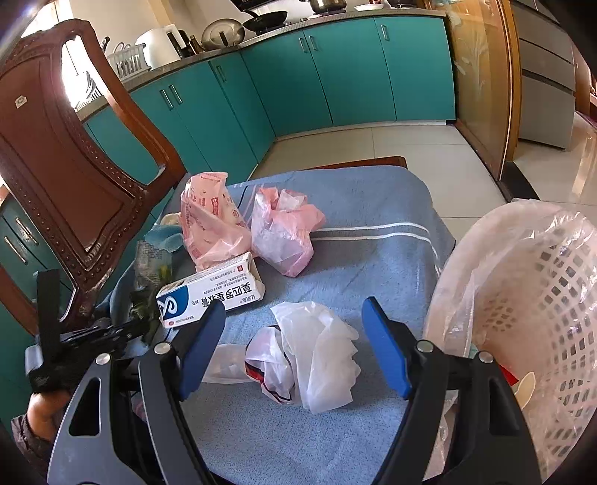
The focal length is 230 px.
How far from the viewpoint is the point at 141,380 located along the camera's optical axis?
0.052 meters

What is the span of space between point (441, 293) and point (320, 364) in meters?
0.085

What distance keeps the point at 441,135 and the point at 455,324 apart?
1.445 meters

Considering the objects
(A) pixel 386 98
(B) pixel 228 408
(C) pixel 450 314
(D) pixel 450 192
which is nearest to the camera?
(C) pixel 450 314

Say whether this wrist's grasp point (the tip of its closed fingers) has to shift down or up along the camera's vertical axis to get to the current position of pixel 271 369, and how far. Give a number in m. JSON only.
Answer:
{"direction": "down", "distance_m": 0.041}

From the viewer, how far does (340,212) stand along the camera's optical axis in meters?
0.261

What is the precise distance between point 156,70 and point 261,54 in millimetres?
789

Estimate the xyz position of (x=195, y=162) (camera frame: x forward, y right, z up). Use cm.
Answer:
(87.6, -42.9, 34.0)

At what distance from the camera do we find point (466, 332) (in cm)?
9.0

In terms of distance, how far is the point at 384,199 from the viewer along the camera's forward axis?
0.814ft

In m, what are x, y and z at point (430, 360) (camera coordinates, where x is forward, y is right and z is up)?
(0.063, 0.048, -0.042)

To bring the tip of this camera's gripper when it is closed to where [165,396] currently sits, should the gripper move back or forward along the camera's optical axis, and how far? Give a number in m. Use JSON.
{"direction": "back", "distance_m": 0.081}

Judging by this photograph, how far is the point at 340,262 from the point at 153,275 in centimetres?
25.3

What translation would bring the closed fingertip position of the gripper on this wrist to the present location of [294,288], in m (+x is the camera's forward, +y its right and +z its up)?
(0.088, -0.002, -0.008)

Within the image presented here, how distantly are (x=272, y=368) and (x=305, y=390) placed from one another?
0.024 meters

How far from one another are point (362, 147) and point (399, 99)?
444 mm

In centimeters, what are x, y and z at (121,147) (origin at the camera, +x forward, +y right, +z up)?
(53.0, -55.4, 30.1)

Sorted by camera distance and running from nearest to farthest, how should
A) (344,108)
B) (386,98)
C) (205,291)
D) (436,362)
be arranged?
1. (436,362)
2. (205,291)
3. (386,98)
4. (344,108)

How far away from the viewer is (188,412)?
0.156 metres

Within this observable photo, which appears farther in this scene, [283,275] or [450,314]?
[283,275]

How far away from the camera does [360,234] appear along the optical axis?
0.758ft

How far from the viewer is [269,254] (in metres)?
0.222

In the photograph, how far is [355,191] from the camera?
27.2cm

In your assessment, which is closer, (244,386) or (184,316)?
(244,386)

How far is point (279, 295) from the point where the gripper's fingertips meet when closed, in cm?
9.1

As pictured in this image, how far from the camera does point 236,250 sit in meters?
0.233

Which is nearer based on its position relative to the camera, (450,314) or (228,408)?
(450,314)
